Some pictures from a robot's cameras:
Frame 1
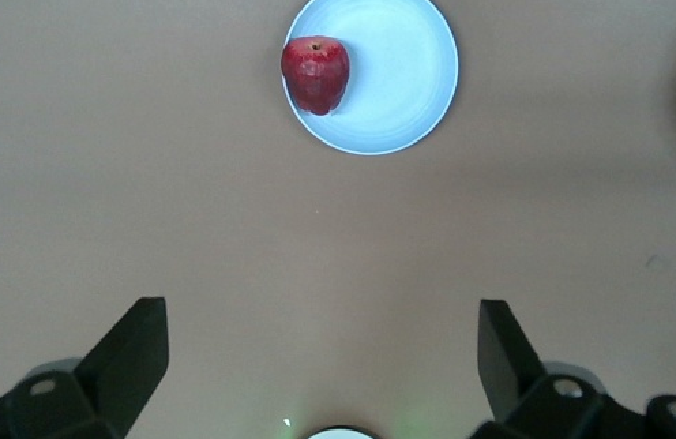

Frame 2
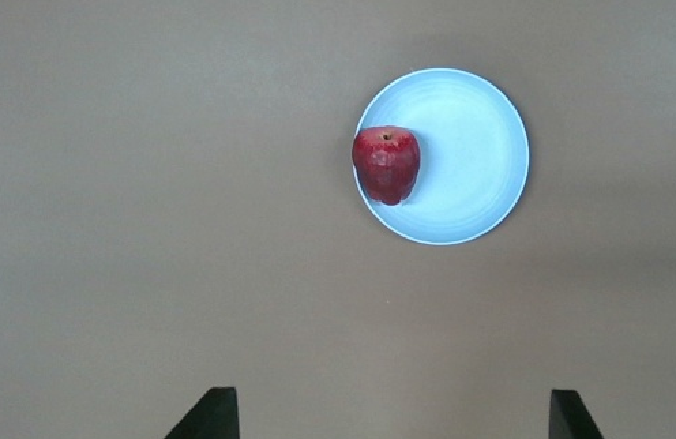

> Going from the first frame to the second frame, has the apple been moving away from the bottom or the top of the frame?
The top
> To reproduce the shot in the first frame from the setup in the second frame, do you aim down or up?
Down
